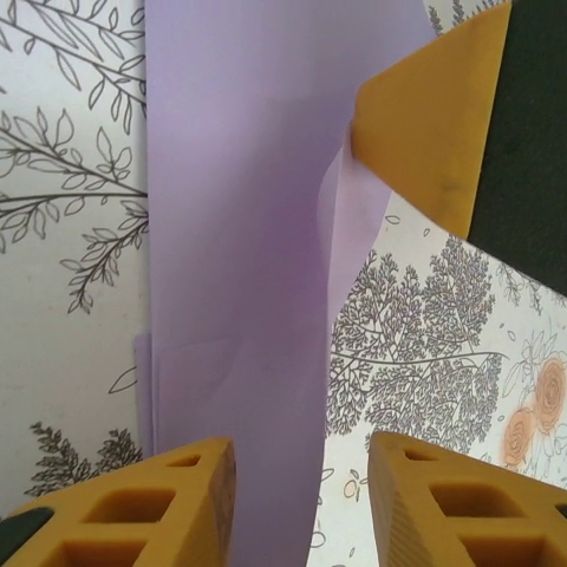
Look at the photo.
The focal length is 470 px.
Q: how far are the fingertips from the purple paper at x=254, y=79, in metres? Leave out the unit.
0.086

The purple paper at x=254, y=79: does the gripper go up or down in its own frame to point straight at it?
up

